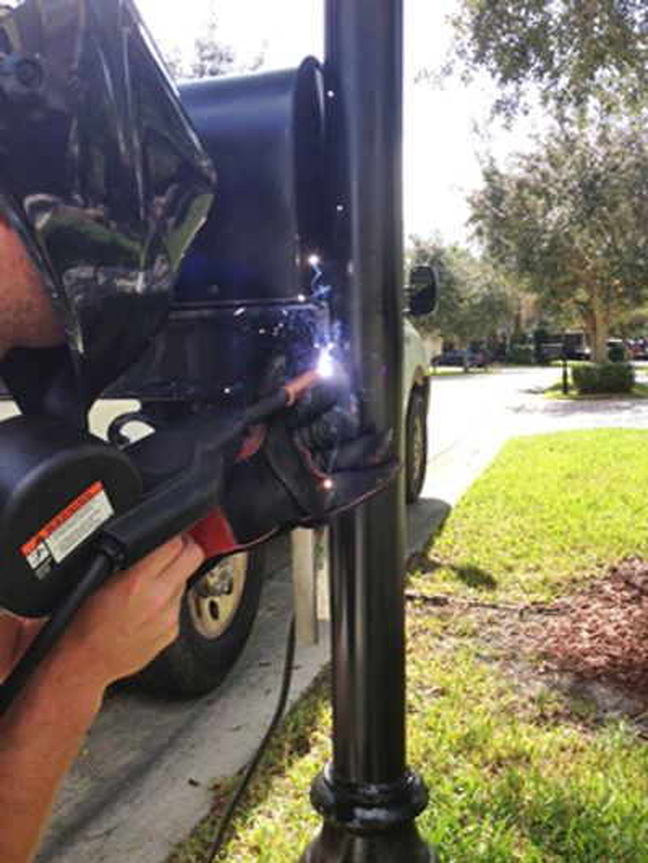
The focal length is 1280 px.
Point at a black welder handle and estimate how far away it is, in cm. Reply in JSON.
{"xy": [182, 476], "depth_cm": 122.9}
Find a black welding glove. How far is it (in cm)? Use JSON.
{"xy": [300, 471], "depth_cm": 140.9}
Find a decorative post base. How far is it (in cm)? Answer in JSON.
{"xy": [368, 821], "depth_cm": 160.4}
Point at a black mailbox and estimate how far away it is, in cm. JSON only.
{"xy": [245, 243], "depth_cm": 148.3}
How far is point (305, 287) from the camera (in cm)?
152.1
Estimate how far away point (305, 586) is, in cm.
203.9
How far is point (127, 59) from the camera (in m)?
1.19
